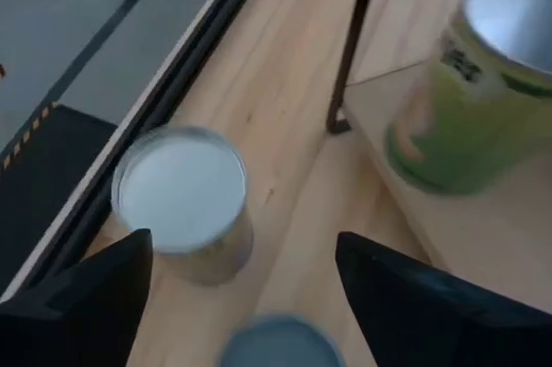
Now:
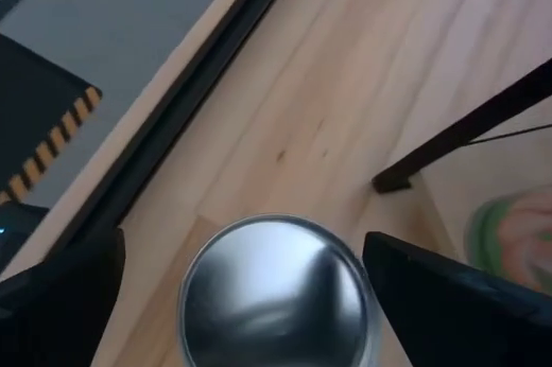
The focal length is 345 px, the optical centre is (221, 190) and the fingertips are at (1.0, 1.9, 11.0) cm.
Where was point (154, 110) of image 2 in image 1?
[148, 99]
